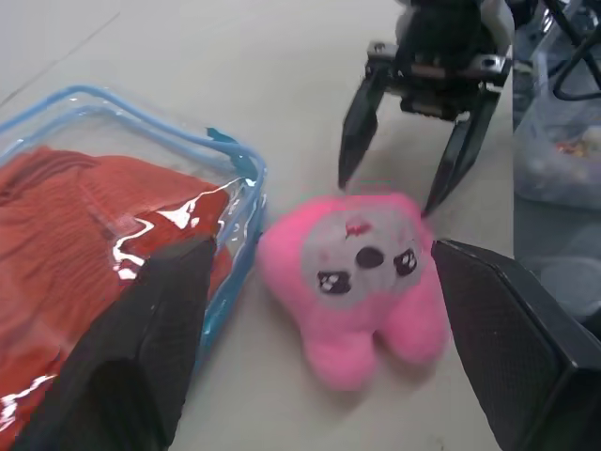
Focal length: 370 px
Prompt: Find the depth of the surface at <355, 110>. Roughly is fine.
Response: It's roughly 0.23m from the lens.

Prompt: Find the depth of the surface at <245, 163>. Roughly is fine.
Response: It's roughly 0.26m from the lens.

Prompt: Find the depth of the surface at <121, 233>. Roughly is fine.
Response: It's roughly 0.21m from the lens.

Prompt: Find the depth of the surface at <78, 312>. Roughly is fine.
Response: It's roughly 0.18m from the lens.

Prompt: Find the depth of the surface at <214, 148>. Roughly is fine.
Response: It's roughly 0.27m from the lens.

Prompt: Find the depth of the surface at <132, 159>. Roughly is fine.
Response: It's roughly 0.25m from the lens.

